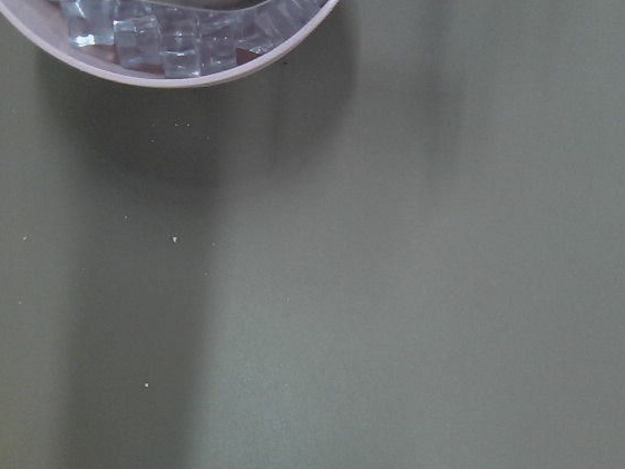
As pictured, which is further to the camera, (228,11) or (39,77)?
(39,77)

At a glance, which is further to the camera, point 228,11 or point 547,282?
point 547,282

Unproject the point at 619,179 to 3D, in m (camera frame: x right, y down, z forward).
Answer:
(0.195, -0.035, 0.330)

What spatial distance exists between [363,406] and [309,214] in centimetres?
13.1

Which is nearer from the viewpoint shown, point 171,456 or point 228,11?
point 228,11

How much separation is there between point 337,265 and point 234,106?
0.122 meters

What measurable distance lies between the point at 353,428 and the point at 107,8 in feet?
0.950

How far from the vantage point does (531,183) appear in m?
0.330

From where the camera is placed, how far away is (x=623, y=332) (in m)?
0.337

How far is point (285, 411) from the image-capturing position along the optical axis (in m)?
0.341

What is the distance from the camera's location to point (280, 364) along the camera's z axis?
0.339 metres

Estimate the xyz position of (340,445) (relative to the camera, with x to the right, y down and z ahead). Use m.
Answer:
(0.018, 0.139, 0.343)

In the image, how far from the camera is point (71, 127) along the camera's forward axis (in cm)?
32.7

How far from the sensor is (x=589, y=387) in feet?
1.115

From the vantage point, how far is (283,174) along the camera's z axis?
330mm

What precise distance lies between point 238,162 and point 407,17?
14.0 centimetres

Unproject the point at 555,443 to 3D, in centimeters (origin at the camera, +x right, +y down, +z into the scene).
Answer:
(15.9, 13.7, 34.3)

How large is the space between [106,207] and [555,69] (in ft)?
0.981

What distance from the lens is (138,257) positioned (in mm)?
334

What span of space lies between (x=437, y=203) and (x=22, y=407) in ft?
1.000

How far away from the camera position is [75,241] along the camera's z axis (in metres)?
0.333
